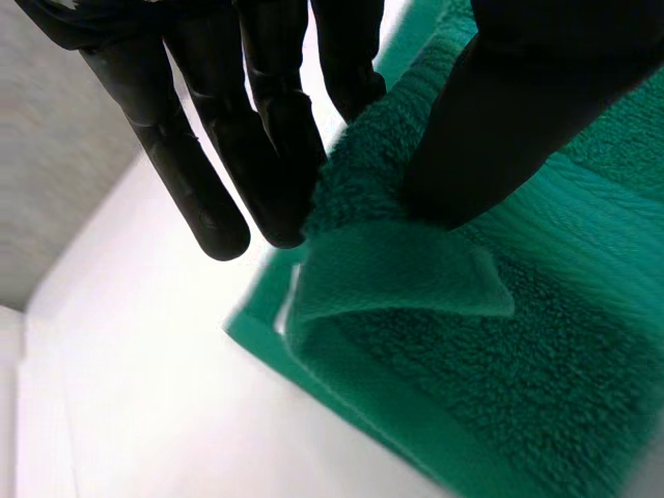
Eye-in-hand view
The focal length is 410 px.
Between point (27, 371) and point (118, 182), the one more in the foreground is point (27, 371).
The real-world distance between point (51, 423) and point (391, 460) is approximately 35.1 centimeters.
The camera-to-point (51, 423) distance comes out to 37.0 centimeters.
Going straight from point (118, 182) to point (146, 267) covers 31.3 centimeters.
